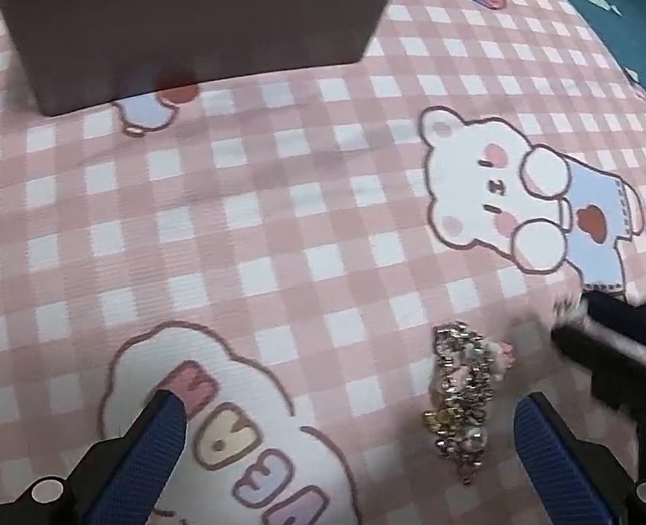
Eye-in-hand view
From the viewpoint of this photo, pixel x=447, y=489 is 5.8 in away.
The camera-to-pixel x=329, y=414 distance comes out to 5.7 in.
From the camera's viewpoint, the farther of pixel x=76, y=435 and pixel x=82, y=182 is pixel x=82, y=182.
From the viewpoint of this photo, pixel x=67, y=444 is 4.9 in away.
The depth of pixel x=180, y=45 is 5.8 in.
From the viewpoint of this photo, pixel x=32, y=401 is 4.9 in away.
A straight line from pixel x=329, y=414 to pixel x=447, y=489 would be 2.0 in long.
